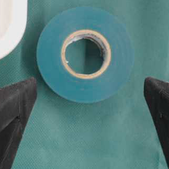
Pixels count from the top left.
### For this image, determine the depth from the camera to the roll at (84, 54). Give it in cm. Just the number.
26.3

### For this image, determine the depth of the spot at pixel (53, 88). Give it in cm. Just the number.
24.2

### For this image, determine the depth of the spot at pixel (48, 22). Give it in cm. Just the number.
26.2

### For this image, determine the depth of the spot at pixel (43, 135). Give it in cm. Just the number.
25.5

